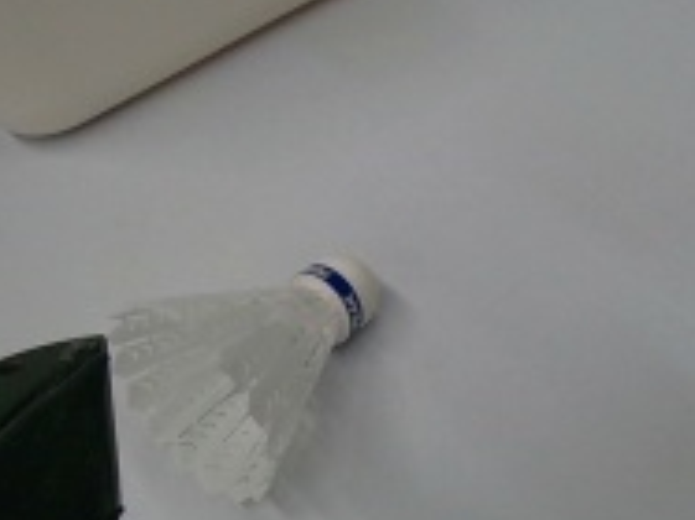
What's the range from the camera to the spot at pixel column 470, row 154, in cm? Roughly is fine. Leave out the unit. 32
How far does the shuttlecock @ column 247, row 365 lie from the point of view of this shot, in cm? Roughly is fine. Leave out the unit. 21
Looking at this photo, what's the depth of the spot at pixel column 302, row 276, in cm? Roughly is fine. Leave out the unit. 25
